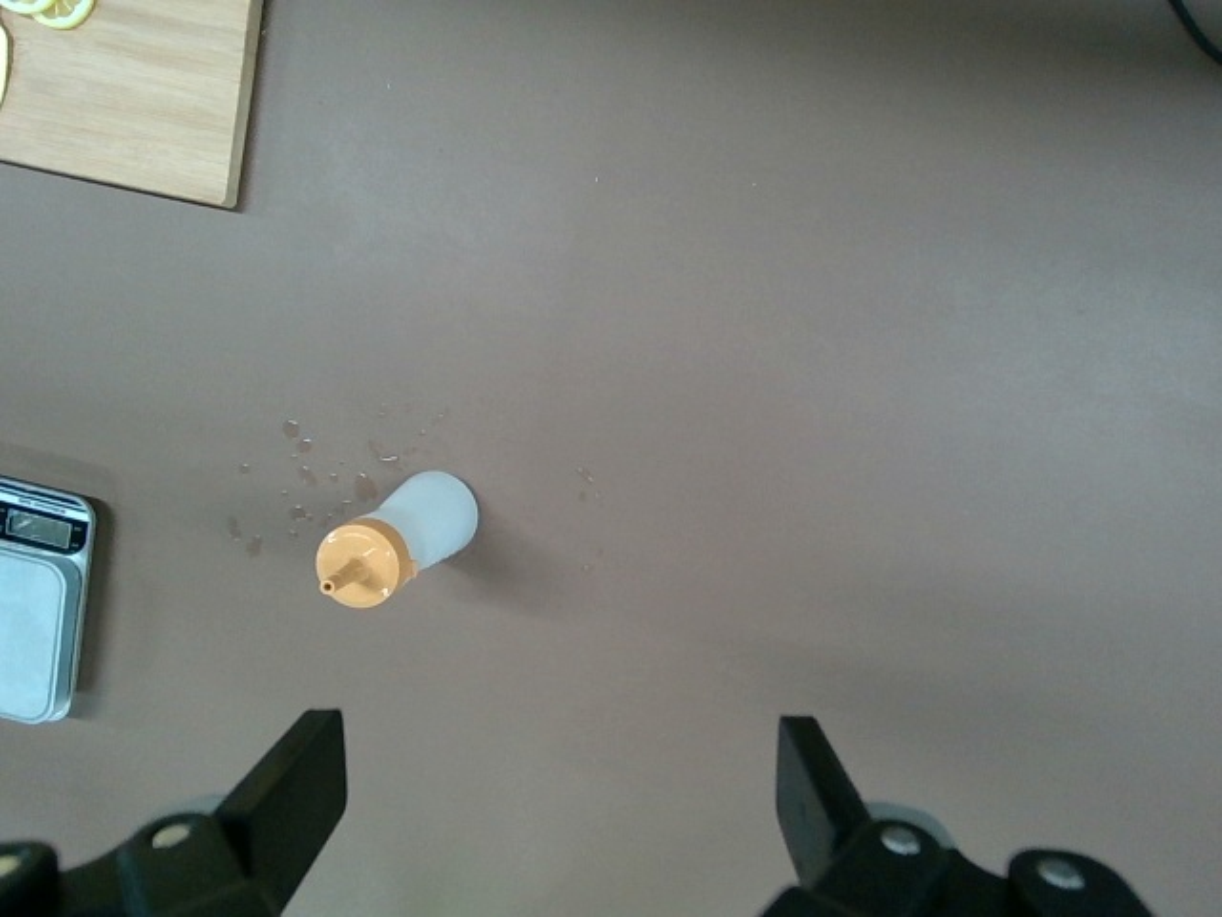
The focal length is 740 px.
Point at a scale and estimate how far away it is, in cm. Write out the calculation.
Pixel: (48, 524)
Edge pixels: (47, 490), (47, 721)
Size in pixels = 721 - 490 = 231 px
Actual size: about 19.7 cm
Distance = focal length * actual size / size in pixels = 740 * 19.7 / 231 = 63.1 cm
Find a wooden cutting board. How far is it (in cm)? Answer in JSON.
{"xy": [134, 100], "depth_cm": 56.7}
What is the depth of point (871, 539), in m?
0.584
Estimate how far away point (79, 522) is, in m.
0.608
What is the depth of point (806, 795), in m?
0.124
